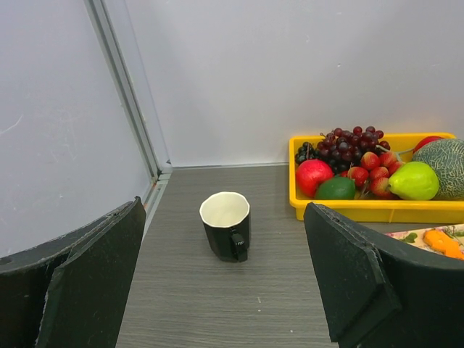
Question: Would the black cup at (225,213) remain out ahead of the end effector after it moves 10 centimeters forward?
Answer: Yes

